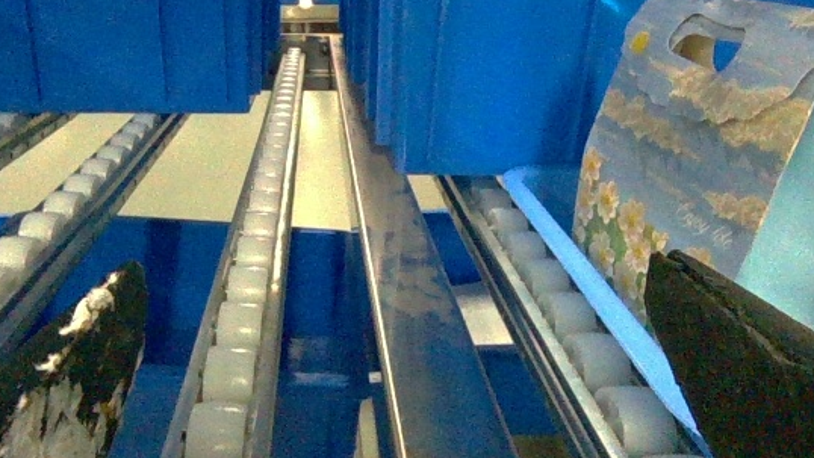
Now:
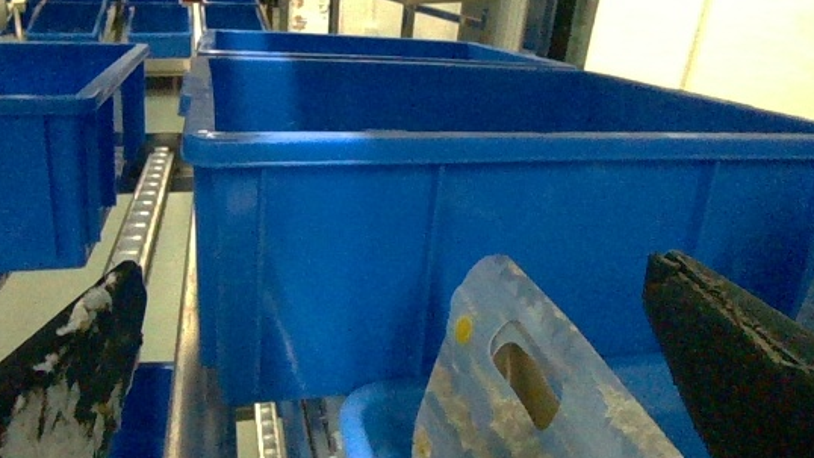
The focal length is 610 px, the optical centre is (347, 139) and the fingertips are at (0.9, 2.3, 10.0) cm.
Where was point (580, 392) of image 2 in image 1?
[764, 25]
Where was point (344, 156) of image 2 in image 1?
out of view
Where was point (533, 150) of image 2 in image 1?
out of view
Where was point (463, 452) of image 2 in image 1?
[637, 141]
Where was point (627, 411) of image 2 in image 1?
[811, 15]
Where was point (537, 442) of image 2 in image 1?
[720, 79]
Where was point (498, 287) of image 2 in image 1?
[674, 2]
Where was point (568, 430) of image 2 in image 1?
[752, 51]
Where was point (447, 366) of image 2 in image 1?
[621, 80]
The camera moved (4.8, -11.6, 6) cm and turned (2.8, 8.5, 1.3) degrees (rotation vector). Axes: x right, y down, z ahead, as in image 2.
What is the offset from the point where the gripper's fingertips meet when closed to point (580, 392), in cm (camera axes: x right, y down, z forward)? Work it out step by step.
In image 1: (764, 25)
Lens distortion: small
With the camera's turn undone = (764, 25) rotated by (-2.8, -8.5, -1.3) degrees = (638, 56)
Disparity in y = 56 - 392 = -336 px
Pixels from centre = 56 - 139 = -83 px
Depth = (focal length × move down - pixels from centre × move ahead) / disparity = (610 × (-11.6) - (-83) × 6) / (-336) = (-7076 - (-498)) / (-336) = -6578 / (-336) = 19.6 cm
Right of the camera ≈ 7.6 cm
Down from the camera ≈ 8.3 cm
Offset = (right, down, depth) - fingertips = (7.6, 8.3, 19.6) - (0.9, 2.3, 10.0) = (6.7, 6.0, 9.6) cm
Between the fingers? no
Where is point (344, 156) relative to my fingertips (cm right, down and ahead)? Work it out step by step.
In image 1: out of view, so can't triangulate
Estimated depth ≈ 32.3 cm
Right of the camera = (x - centre x) × depth / focal length = (344 - 347) × 32.3 / 610 = -0.2 cm
Down from the camera = (y - centre y) × depth / focal length = (156 - 139) × 32.3 / 610 = 0.9 cm
Offset = (right, down, depth) - fingertips = (-0.2, 0.9, 32.3) - (0.9, 2.3, 10.0) = (-1.1, -1.4, 22.3) cm
Between the fingers? no
